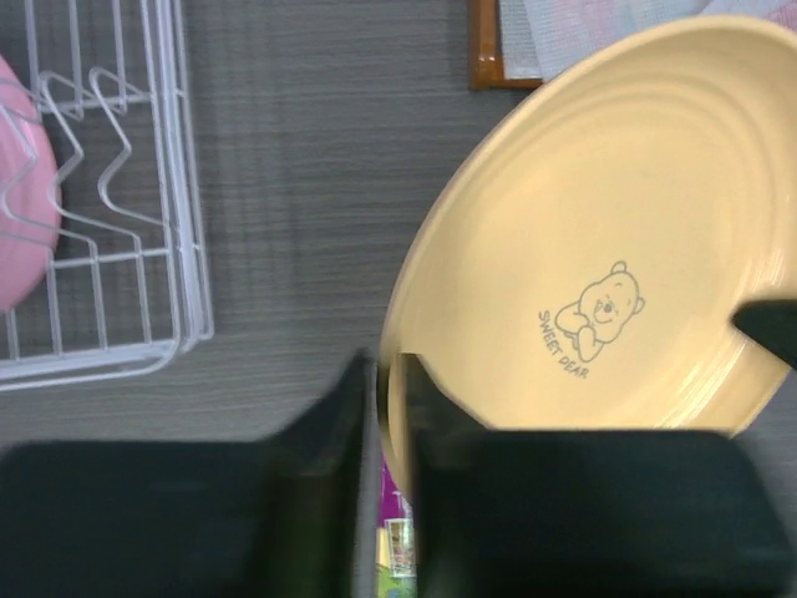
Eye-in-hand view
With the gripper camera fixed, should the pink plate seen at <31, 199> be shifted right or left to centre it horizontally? Right.
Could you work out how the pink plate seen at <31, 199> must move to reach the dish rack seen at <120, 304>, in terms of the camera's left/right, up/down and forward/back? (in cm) 5.0 centimeters right, then 7.1 centimeters down, then 1.9 centimeters forward.
